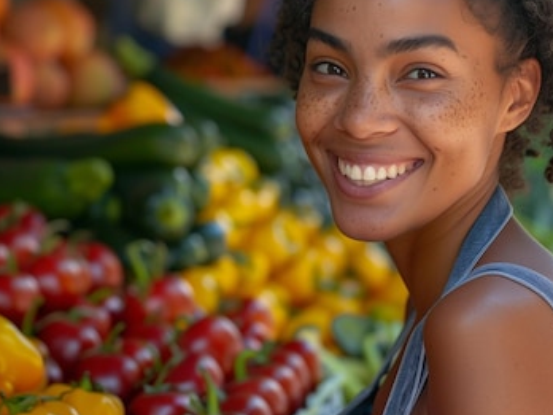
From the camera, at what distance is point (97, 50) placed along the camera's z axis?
5.76m

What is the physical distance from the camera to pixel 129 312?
3057mm

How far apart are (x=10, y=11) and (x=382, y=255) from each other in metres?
2.03

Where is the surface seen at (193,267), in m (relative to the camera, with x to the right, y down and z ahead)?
(-0.28, 0.20, 3.88)

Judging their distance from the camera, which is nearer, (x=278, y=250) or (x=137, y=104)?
(x=278, y=250)

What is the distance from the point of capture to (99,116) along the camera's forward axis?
5.22 meters

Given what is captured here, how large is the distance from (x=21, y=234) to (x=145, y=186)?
841 millimetres

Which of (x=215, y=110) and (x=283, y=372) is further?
(x=215, y=110)

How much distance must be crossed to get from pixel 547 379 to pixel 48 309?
1573mm

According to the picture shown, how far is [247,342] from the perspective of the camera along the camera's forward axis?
309 cm

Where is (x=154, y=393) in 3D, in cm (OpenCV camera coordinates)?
(-26, 40, 250)

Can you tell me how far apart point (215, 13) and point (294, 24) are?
4224 millimetres

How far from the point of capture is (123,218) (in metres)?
3.99

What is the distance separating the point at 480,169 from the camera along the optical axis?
186 centimetres

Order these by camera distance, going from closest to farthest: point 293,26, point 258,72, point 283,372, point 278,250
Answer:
point 293,26, point 283,372, point 278,250, point 258,72

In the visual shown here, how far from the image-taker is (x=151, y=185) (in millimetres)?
3991

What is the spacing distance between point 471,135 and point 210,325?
1252 millimetres

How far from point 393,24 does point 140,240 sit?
2.16 metres

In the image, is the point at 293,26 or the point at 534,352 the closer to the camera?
the point at 534,352

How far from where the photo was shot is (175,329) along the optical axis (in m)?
2.98

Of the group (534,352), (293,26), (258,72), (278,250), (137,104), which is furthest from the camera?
(258,72)

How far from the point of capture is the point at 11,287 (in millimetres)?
2732

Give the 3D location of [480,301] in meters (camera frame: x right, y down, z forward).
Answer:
(0.29, 0.13, 1.68)
